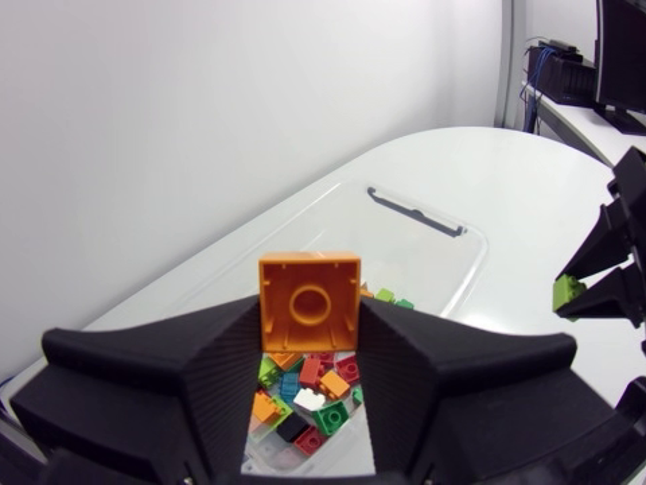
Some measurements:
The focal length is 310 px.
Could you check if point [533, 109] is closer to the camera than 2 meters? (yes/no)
Yes.
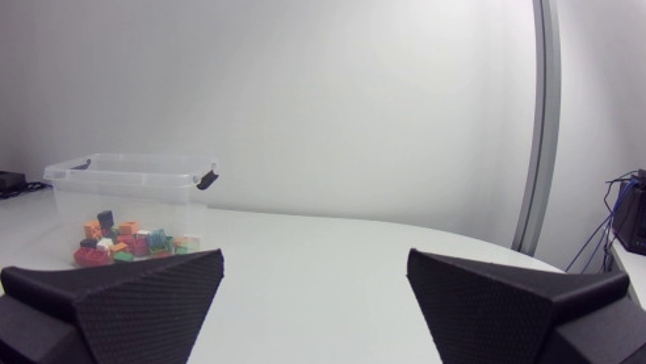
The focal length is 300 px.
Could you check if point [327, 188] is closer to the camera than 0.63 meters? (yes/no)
No.
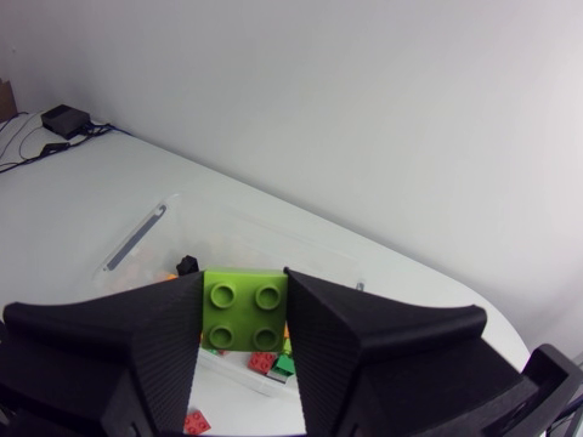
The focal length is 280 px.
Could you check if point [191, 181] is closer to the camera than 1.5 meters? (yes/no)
Yes.
